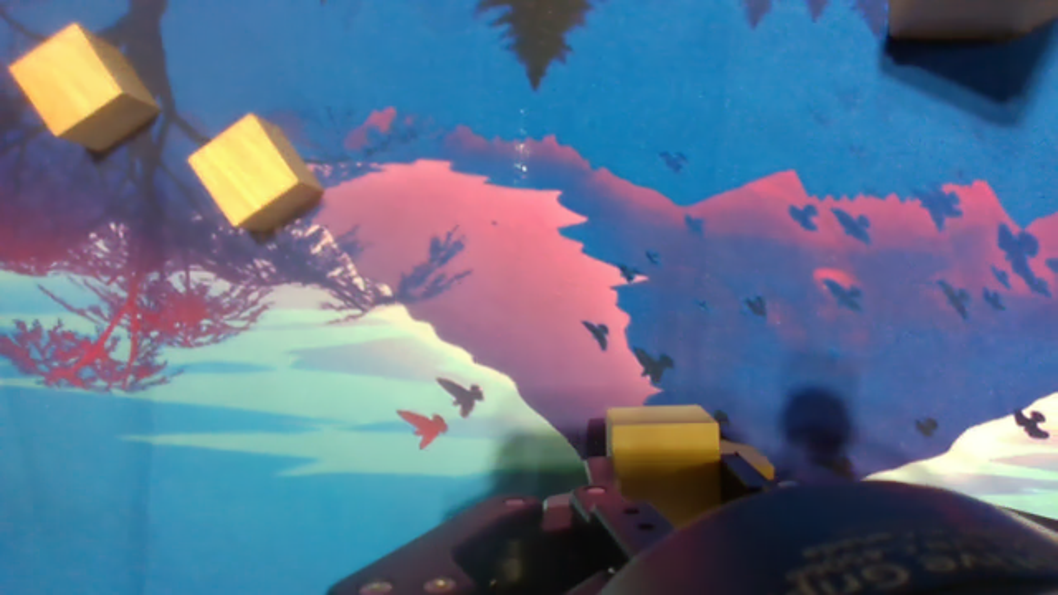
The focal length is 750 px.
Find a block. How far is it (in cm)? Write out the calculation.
Position in the image: (90, 98)
Opposite edges: (43, 118), (126, 61)
Size in pixels = sqrt((126 - 43)^2 + (118 - 61)^2) = 101 px
Real size ≈ 3.8 cm
Distance = focal length * real size / size in pixels = 750 * 3.8 / 101 = 28.2 cm
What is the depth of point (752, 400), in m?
0.302
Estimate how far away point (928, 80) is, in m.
0.298
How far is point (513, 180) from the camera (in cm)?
30.0
